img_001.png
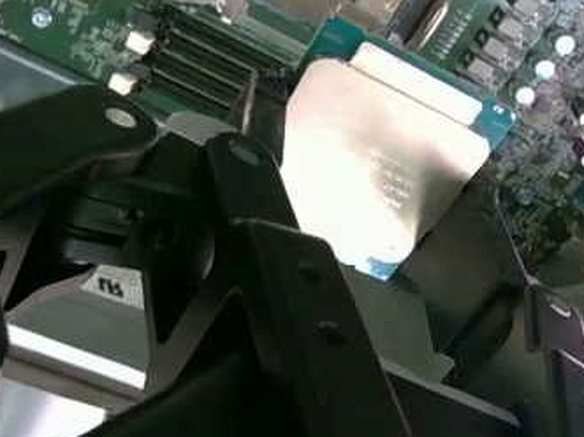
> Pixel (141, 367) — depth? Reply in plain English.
The distance between the camera and pixel (141, 367) comes out to 19.1 centimeters.
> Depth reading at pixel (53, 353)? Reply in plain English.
From the viewpoint of this photo, pixel (53, 353) is 18.5 centimeters away.
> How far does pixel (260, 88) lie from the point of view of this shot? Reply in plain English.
In this image, the depth of pixel (260, 88) is roughly 14.1 centimeters.
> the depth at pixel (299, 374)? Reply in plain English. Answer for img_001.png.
In camera coordinates, pixel (299, 374) has a depth of 7.2 centimeters.
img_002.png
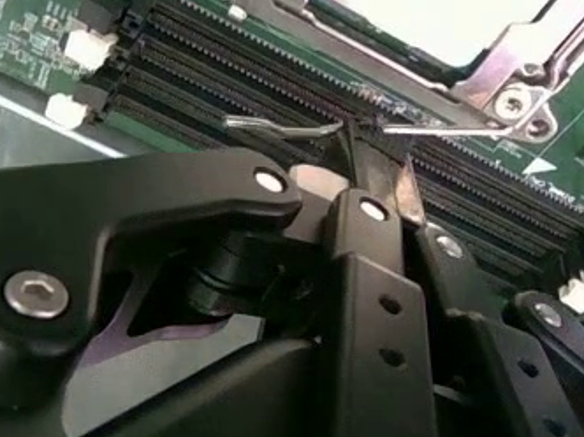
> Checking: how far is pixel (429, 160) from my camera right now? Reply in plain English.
Relative to the camera, pixel (429, 160) sits at a depth of 18.4 centimeters.
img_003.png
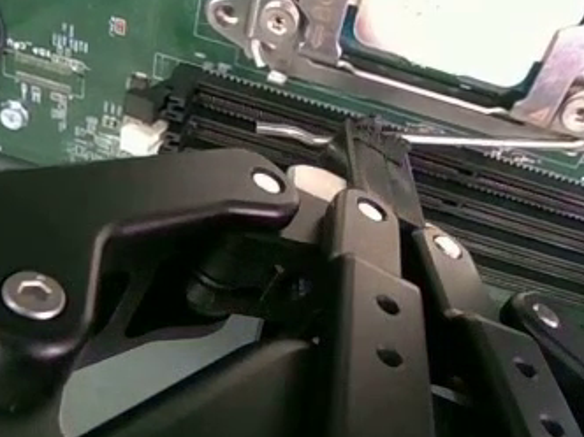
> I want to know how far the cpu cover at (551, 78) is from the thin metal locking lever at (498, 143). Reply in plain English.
A string stretched from the cpu cover at (551, 78) to the thin metal locking lever at (498, 143) would measure 2.3 centimeters.
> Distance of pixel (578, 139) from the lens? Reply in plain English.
The range from the camera to pixel (578, 139) is 15.4 centimeters.
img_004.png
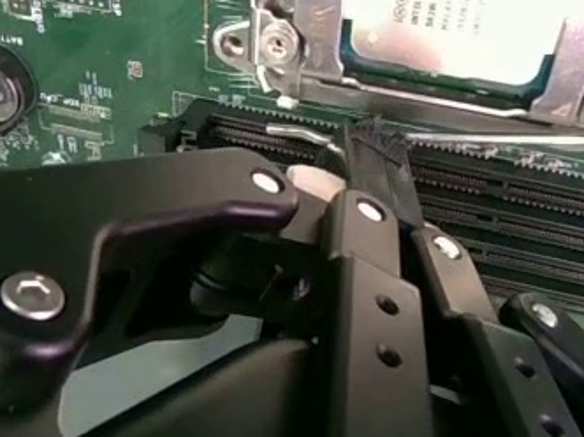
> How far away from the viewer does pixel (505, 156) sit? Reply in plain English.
Pixel (505, 156) has a depth from the camera of 15.7 centimeters.
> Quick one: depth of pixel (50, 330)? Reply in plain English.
Judging by eye, pixel (50, 330) is 7.1 centimeters from the camera.
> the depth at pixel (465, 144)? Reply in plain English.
Pixel (465, 144) has a depth from the camera of 15.7 centimeters.
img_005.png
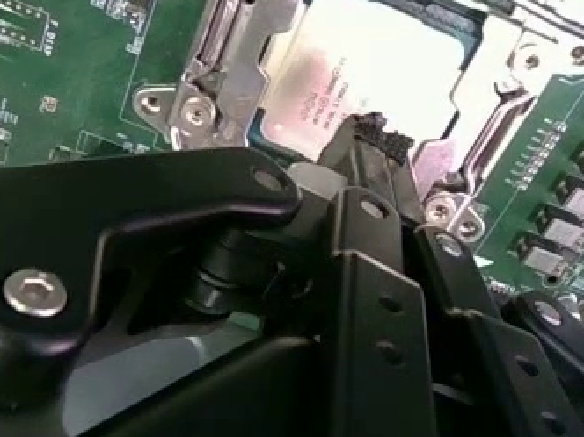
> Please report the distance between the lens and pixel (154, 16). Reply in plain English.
Measured from the camera, pixel (154, 16) is 17.1 centimeters away.
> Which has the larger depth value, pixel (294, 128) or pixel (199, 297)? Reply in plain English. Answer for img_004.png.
From the camera's viewpoint, the farther of pixel (294, 128) and pixel (199, 297) is pixel (294, 128).
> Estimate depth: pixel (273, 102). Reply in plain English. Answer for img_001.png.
The camera sees pixel (273, 102) at a depth of 13.8 centimeters.
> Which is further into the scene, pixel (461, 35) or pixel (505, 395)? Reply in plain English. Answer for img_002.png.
Seen from the camera, of pixel (461, 35) and pixel (505, 395) the further one is pixel (461, 35).
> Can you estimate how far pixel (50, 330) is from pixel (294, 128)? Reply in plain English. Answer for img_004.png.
Pixel (294, 128) and pixel (50, 330) are 10.2 centimeters apart.
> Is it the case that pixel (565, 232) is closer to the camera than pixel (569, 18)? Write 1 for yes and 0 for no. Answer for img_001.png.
0
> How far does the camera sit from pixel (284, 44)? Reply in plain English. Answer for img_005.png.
Measured from the camera, pixel (284, 44) is 16.6 centimeters away.
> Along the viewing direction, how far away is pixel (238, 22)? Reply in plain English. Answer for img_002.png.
Pixel (238, 22) lies at roughly 16.6 centimeters from the camera.
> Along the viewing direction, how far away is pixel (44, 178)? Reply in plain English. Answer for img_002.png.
The scene depth at pixel (44, 178) is 9.0 centimeters.
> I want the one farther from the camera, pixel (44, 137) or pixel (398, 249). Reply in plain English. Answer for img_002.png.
Comparing how far pixel (44, 137) and pixel (398, 249) are from the camera, the farther is pixel (44, 137).
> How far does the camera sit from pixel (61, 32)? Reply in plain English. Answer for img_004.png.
From where the picture was taken, pixel (61, 32) is about 17.0 centimeters away.
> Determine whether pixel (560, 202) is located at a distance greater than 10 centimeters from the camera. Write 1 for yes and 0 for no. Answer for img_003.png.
1
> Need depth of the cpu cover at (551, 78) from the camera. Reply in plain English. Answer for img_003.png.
Seen from the camera, the cpu cover at (551, 78) lies at a depth of 14.5 centimeters.
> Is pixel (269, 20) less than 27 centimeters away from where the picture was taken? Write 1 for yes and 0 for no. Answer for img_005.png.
1
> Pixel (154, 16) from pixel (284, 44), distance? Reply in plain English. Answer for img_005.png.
Pixel (154, 16) and pixel (284, 44) sit about 3.4 centimeters from each other.
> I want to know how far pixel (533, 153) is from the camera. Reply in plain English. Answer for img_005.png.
The depth of pixel (533, 153) is 18.3 centimeters.
